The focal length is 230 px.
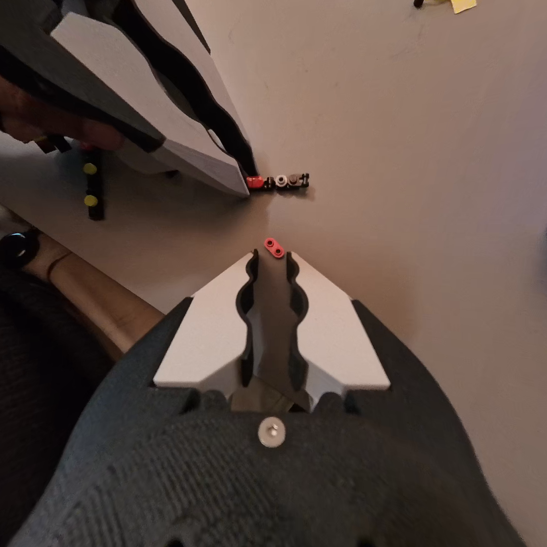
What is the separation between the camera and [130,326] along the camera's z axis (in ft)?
0.548

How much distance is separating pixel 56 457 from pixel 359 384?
17.2cm

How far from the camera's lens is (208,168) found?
0.401 ft

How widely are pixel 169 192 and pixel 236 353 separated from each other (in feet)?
0.471

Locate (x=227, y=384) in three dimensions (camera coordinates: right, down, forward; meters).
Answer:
(-0.014, 0.033, 0.069)

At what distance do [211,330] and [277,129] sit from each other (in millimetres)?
154

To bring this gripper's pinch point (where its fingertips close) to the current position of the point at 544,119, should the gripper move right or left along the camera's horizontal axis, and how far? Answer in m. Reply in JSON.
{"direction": "right", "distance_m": 0.181}

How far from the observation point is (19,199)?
0.575ft

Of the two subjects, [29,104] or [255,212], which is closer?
[29,104]

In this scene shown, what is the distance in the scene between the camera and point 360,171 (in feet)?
0.524

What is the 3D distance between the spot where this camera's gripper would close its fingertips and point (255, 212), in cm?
3.3

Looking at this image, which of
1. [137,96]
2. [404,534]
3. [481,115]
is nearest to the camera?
[404,534]

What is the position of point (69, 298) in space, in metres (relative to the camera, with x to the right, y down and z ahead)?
(-0.153, 0.019, 0.172)

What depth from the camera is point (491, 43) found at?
6.34 inches

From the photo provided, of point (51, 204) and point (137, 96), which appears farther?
point (51, 204)

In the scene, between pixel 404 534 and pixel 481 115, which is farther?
pixel 481 115

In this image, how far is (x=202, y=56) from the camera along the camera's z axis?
117 mm

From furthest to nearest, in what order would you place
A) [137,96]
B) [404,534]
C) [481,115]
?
[481,115] > [137,96] > [404,534]

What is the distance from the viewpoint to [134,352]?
0.072m

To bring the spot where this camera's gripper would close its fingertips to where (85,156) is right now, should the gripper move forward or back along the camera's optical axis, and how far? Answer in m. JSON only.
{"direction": "forward", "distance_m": 0.022}

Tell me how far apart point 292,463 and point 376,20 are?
0.871 ft

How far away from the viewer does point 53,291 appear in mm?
175

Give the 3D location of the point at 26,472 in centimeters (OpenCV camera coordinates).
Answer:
(-12.4, 10.0, 11.6)

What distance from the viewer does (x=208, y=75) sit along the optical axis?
119mm

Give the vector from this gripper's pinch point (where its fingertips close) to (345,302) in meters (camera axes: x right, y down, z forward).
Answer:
(0.029, 0.026, -0.061)

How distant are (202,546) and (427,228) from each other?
179 mm

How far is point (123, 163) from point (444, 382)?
268mm
